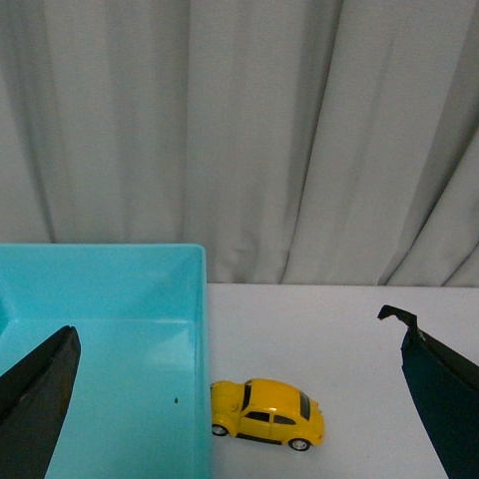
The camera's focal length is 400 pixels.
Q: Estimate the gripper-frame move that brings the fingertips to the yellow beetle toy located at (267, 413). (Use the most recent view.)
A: Right: 5.1 centimetres, down: 21.9 centimetres and forward: 14.0 centimetres
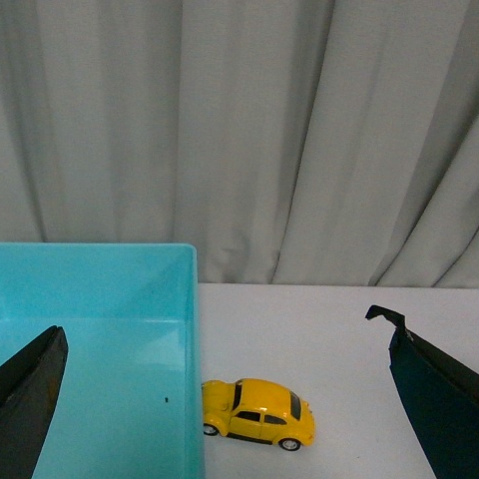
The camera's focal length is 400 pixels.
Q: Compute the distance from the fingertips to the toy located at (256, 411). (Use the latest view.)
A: 26.3 centimetres
